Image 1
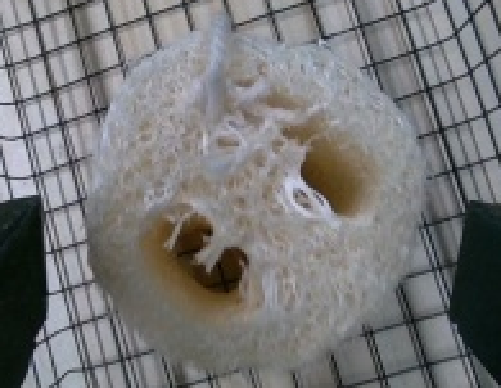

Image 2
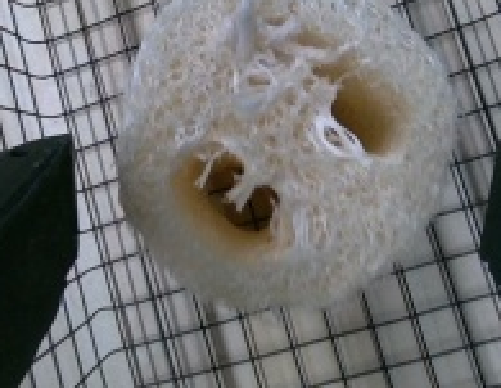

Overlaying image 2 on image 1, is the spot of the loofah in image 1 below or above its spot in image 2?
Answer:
Below
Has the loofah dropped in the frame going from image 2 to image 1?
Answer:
Yes
